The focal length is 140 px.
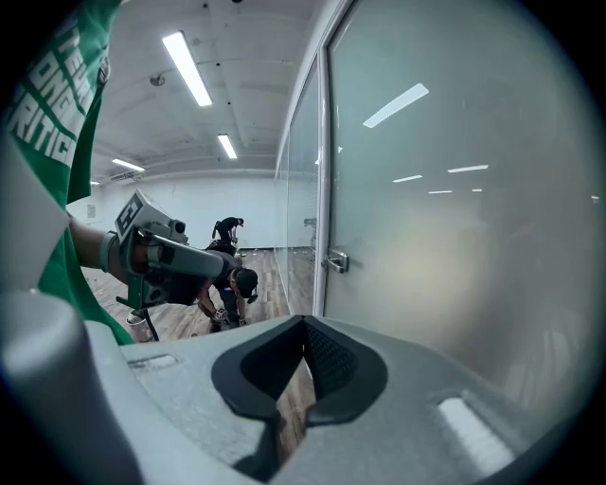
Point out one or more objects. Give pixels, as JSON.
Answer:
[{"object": "handle", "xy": [334, 263]}]

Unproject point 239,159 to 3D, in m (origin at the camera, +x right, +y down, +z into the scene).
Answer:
(-2.070, -2.597, 3.961)

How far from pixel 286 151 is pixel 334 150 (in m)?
1.593

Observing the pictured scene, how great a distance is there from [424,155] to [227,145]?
3.650 meters

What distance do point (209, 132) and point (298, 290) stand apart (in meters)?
4.484

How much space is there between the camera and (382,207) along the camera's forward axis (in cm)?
36.8

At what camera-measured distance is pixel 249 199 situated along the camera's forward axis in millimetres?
4484

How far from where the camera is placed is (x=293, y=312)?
1647mm

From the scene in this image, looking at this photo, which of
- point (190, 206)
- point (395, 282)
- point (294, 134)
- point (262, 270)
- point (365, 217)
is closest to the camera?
point (395, 282)

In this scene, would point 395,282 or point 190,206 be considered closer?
point 395,282

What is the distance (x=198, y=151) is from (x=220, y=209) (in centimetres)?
205.4

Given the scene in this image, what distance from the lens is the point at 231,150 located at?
2844mm

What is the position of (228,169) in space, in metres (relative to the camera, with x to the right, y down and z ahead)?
(-2.370, -2.270, 3.914)

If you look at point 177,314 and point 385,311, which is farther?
point 177,314

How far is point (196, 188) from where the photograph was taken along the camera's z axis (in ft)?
12.614

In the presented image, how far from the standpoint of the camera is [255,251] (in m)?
4.891

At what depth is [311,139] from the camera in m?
0.854

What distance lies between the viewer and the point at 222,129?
2.887 metres
